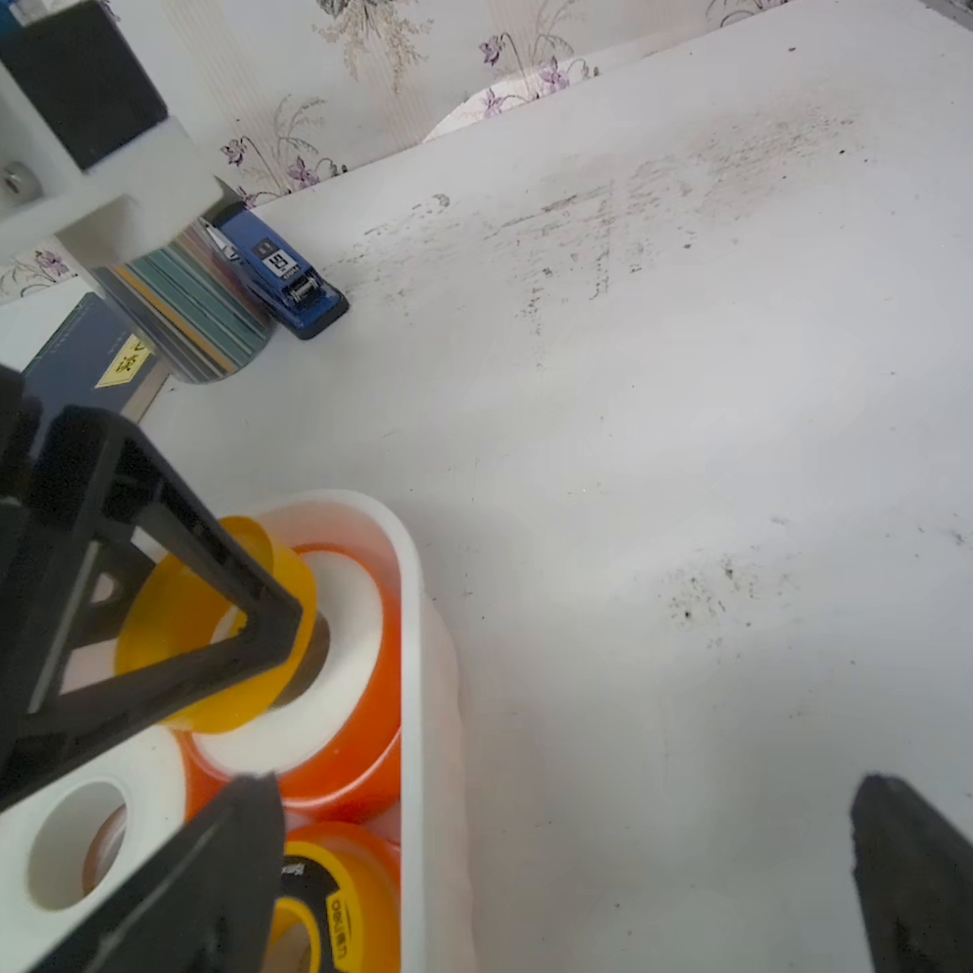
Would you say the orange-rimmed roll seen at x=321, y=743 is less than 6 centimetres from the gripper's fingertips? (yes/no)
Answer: no
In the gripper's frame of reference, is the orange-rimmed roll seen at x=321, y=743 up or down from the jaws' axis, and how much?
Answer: down: 7.2 centimetres
